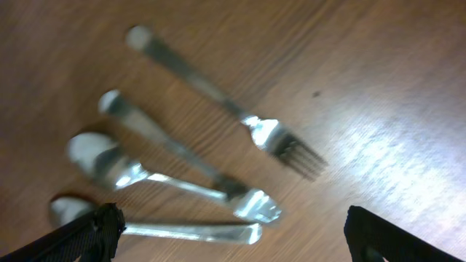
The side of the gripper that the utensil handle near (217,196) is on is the left.
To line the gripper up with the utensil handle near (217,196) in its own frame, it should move 13 mm left and 72 mm down.
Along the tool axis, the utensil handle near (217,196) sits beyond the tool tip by 98 mm.
